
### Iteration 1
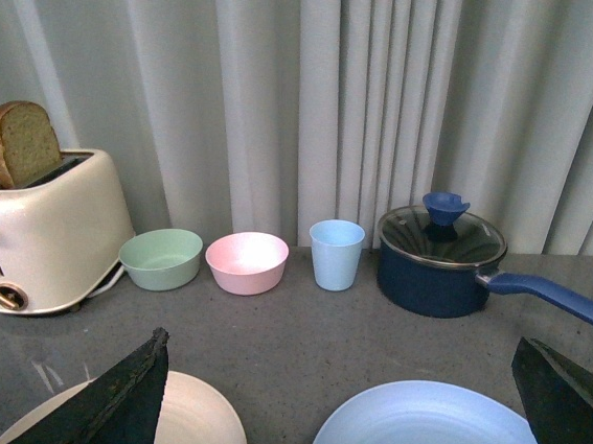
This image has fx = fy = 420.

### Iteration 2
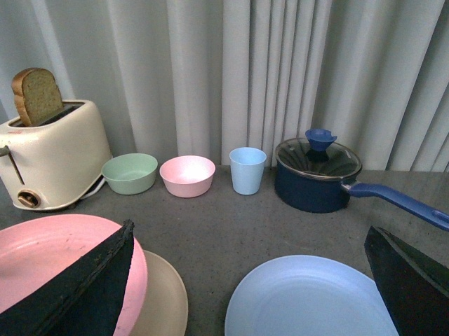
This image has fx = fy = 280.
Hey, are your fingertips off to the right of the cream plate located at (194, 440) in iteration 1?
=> Yep.
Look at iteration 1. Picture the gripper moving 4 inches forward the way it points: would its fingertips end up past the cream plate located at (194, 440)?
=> Nope.
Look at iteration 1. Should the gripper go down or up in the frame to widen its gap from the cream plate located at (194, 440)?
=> up
